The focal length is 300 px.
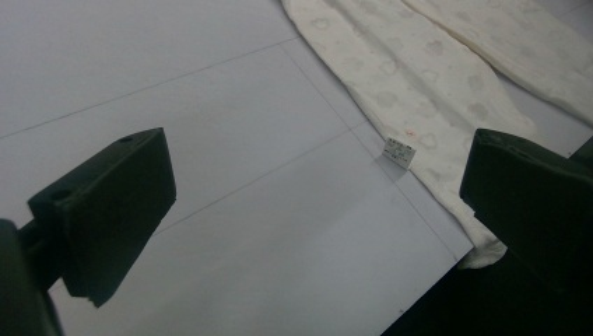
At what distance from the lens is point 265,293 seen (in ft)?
0.512

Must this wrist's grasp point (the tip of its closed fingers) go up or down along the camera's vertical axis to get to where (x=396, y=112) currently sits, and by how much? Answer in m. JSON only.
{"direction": "up", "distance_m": 0.037}

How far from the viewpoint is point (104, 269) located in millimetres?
63

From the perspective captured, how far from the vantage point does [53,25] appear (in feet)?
0.685

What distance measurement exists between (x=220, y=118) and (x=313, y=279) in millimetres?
116

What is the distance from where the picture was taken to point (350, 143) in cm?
20.9

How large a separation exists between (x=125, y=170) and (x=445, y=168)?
0.200 metres

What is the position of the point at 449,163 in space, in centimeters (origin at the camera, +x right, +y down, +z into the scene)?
(10.7, -0.4, 21.2)

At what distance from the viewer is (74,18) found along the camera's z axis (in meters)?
0.215

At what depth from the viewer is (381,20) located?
0.269m

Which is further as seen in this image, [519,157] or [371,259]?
[371,259]

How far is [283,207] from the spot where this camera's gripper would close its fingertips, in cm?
7.7

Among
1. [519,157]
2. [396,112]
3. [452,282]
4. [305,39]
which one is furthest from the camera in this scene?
[305,39]

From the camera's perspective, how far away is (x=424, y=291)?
0.171 m

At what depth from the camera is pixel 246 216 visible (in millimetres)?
173

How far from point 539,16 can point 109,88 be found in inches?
16.46

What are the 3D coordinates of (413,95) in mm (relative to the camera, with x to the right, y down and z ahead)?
(91, -56, 236)

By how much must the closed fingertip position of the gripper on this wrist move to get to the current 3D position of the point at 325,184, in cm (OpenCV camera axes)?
(1.3, 1.5, 8.3)

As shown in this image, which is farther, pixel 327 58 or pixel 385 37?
pixel 385 37

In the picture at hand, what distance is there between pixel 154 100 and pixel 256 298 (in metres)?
0.139

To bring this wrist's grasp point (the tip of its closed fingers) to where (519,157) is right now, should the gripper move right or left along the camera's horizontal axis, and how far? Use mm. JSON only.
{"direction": "right", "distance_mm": 49}

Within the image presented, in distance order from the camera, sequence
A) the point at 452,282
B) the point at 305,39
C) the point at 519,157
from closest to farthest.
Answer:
the point at 519,157 → the point at 452,282 → the point at 305,39

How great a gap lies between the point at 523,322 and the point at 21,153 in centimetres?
29.7

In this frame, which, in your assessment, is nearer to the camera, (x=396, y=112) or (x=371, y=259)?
(x=371, y=259)

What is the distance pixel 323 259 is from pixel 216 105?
12.1cm

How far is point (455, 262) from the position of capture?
182 millimetres

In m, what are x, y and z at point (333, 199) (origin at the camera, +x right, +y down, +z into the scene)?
(0.023, 0.019, 0.187)
